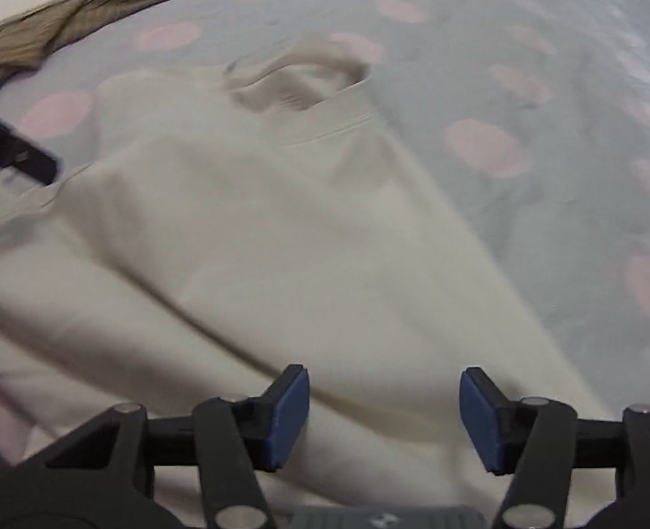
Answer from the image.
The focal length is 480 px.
the cream sweatshirt located at (239,226) depth value - 23.2 cm
camera range to point (441,161) - 35.2 cm
farther of point (456,498) and point (140,414) - point (456,498)
depth of point (612,182) - 36.2 cm
point (419,18) z distance from camera - 52.9 cm
depth at point (328,150) - 30.2 cm
